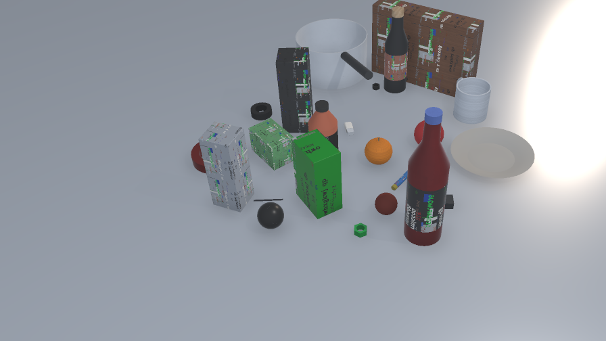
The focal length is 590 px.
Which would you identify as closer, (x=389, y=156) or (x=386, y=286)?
(x=386, y=286)

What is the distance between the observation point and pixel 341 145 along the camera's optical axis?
1.442 metres

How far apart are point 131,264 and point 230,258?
20.3 cm

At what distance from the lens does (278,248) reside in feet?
3.944

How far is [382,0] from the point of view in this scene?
1.574 metres

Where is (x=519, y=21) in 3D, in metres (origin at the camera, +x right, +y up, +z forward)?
(0.684, 0.470, 1.858)

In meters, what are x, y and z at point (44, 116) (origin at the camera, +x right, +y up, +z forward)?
(-0.714, 0.151, 1.629)

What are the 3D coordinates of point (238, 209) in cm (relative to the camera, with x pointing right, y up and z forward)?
(-14.1, -8.5, 128.5)

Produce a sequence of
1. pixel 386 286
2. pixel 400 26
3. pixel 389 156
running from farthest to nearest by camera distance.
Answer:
pixel 400 26 > pixel 389 156 > pixel 386 286

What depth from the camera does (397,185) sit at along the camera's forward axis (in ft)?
4.286

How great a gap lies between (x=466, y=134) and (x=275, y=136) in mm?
458

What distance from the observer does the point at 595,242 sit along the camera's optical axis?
3.803 feet

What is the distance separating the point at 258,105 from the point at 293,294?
618mm

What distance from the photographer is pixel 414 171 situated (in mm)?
1073

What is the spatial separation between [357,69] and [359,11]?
0.594 m

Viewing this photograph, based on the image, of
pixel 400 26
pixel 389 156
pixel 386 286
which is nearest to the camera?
pixel 386 286

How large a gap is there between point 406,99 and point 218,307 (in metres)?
0.780

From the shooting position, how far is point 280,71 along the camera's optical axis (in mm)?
1377

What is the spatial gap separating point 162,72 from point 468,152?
931 millimetres

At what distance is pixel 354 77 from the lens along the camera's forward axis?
1631 millimetres

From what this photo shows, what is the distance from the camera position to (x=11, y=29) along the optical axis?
2.057 m

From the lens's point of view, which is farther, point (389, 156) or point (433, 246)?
point (389, 156)

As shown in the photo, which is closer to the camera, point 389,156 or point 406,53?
point 389,156
